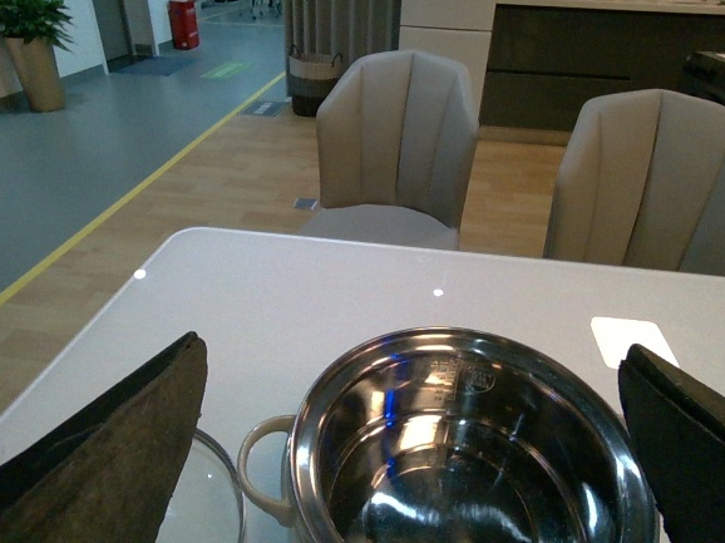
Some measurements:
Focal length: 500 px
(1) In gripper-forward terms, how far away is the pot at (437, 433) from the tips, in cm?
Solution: Roughly 22.0cm
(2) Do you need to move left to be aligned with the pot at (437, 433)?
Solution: No
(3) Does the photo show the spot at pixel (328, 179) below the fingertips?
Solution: No
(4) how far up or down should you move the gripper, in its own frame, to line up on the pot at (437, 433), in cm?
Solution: Down by 28.6cm
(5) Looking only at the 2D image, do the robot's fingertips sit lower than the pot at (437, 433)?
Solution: No
